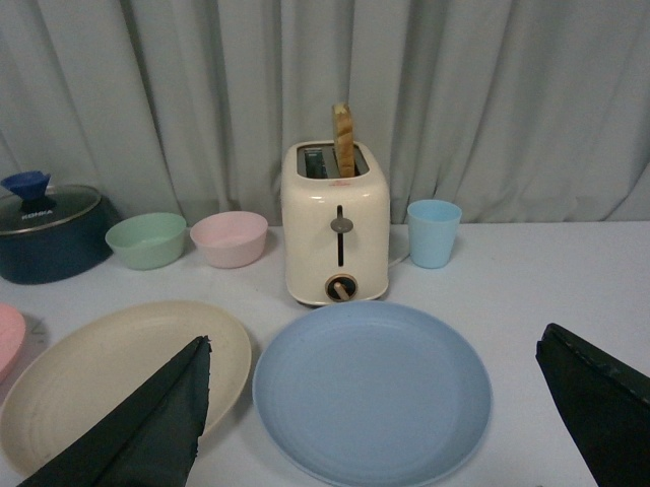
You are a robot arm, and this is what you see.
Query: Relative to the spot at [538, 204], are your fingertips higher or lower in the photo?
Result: lower
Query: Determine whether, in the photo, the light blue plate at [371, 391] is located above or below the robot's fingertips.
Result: below
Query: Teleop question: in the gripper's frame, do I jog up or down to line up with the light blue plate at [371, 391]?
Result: down
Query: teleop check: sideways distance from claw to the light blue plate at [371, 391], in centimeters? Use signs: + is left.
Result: -3.7
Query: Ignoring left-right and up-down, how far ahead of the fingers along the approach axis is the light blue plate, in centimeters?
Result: 20.1
